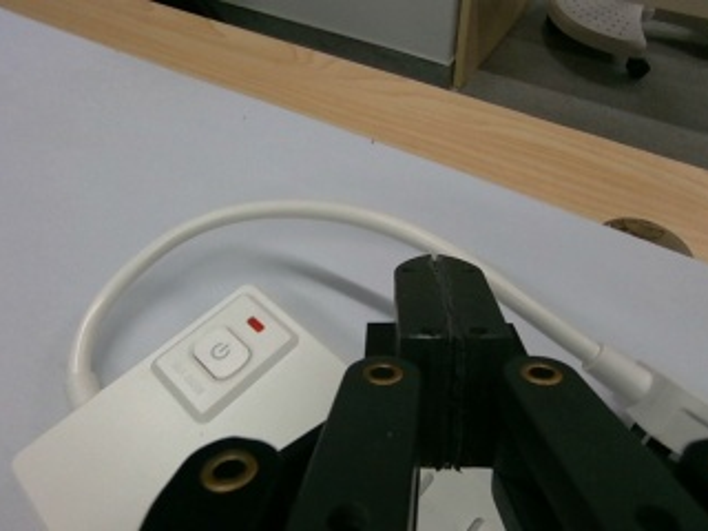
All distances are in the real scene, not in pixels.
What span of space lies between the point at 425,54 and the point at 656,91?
2.345 feet

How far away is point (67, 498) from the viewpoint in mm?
132

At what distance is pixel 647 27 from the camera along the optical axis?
5.160 ft

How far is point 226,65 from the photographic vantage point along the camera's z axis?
35.7 centimetres

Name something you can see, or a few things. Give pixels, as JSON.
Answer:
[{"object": "cable", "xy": [257, 213]}]

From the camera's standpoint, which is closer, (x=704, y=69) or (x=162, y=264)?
(x=162, y=264)

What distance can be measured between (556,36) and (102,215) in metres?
1.784

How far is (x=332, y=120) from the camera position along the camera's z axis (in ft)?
1.015

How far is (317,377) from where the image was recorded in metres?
0.149

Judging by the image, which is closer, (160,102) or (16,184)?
(16,184)

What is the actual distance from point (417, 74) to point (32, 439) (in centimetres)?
143.0

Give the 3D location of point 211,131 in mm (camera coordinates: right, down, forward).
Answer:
(-78, -74, 272)

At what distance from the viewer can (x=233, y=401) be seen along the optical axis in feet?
0.477

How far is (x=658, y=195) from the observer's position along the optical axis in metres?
0.256

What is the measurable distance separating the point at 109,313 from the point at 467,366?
168 mm

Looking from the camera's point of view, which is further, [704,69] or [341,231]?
[704,69]

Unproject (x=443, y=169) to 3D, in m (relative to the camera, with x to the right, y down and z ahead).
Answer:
(0.046, -0.049, 0.243)

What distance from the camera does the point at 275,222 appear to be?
0.742ft
